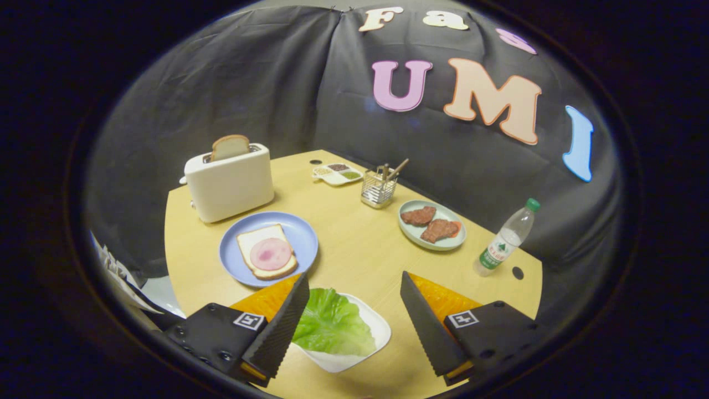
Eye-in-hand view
depth of the white toaster at column 230, row 183 ... 13.4 inches
the blue plate at column 302, row 235 depth value ... 15.1 inches
the spot at column 291, row 118 depth ... 33.7 inches
the divided condiment dish at column 337, row 174 distance to camera ... 26.2 inches
the green lettuce leaf at column 332, row 323 camera distance ... 9.0 inches
depth at the spot at column 491, row 184 ... 20.6 inches
